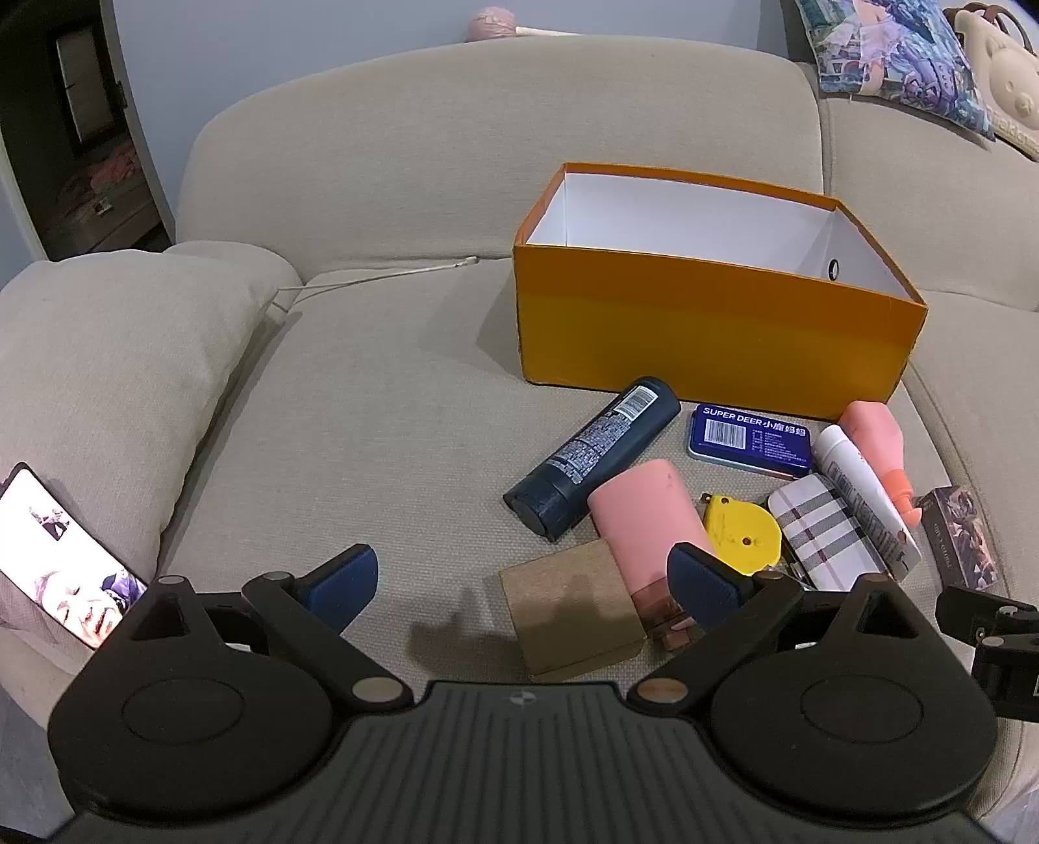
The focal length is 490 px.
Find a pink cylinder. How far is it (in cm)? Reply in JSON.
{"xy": [640, 519], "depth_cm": 24.0}
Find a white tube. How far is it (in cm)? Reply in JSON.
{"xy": [863, 493], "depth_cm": 24.5}
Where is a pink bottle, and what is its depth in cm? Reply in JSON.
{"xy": [876, 447], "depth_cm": 26.7}
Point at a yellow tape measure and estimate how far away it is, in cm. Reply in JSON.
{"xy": [744, 532], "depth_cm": 26.0}
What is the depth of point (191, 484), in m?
0.348
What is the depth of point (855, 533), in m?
0.248
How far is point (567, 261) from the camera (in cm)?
28.8
